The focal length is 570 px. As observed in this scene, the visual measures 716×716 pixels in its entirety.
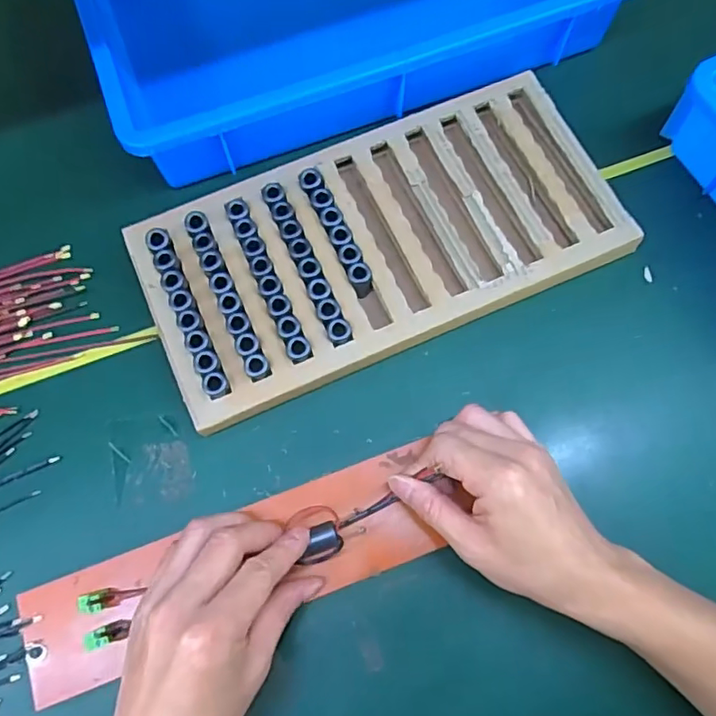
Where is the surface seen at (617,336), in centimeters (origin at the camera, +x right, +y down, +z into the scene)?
(19.6, -1.6, 43.0)

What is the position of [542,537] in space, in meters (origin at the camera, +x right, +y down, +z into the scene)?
(0.103, 0.100, 0.317)

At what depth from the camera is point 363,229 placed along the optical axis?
43.3 centimetres

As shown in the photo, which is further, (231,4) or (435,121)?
(231,4)

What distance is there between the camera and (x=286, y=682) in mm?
363

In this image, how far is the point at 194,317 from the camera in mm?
409

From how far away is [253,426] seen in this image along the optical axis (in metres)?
0.413

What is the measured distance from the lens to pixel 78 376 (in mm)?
429

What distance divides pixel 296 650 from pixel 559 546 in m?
0.181

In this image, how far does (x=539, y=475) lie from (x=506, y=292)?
145 millimetres

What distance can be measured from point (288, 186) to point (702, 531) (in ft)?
1.279

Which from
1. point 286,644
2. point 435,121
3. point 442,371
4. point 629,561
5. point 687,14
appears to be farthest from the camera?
point 687,14

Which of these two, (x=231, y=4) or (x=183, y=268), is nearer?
(x=183, y=268)

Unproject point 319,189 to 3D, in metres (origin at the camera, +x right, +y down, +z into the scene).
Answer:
(-0.030, -0.130, 0.439)

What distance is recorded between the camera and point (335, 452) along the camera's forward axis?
408mm

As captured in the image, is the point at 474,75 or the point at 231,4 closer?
the point at 474,75

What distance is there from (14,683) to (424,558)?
0.893 ft

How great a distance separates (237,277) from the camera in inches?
16.64

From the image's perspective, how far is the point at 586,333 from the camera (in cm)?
42.6

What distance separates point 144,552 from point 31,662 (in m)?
0.089

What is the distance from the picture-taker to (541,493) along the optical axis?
0.322 meters

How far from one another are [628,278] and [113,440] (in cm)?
40.6

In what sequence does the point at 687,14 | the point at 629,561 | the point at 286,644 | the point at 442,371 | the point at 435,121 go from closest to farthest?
the point at 629,561, the point at 286,644, the point at 442,371, the point at 435,121, the point at 687,14
